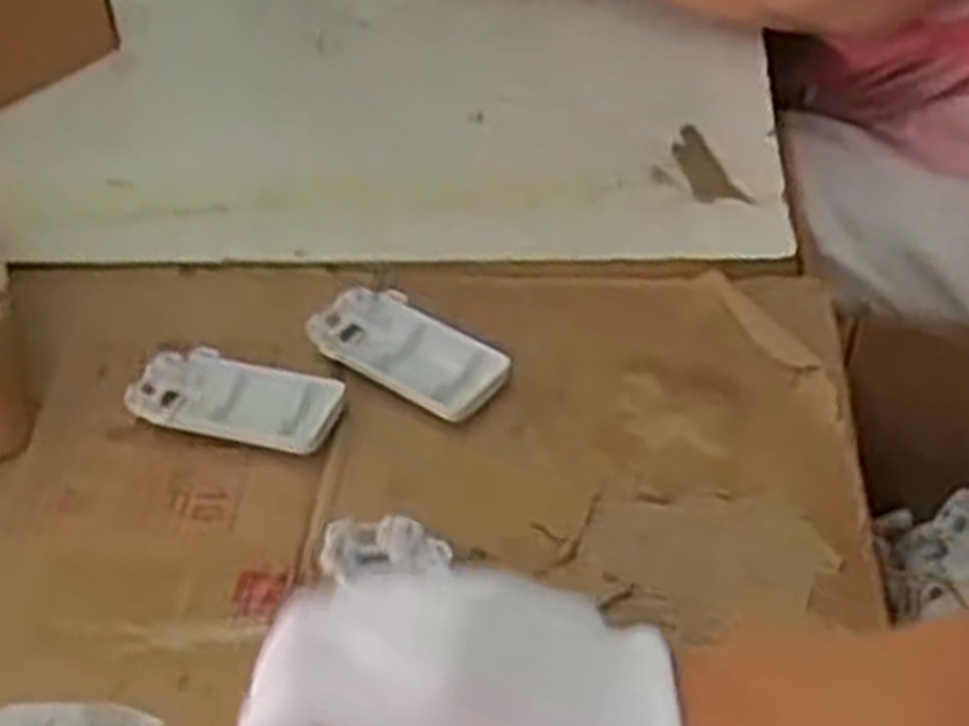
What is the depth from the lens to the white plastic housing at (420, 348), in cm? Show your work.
Opposite edges: (325, 306), (494, 397)
Physical span across the line of sight ≈ 9.1 cm
Apparent span = √((494 − 325)² + (397 − 306)²) = 192 px
Focal length ≈ 1320 px
Depth = focal length × physical span ÷ apparent span = 1320 × 9.1 ÷ 192 = 62.6 cm
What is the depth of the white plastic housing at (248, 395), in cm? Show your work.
Opposite edges: (136, 378), (337, 423)
Physical span across the line of sight ≈ 9.4 cm
Apparent span = √((337 − 136)² + (423 − 378)²) = 206 px
Depth = focal length × physical span ÷ apparent span = 1320 × 9.4 ÷ 206 = 60.2 cm
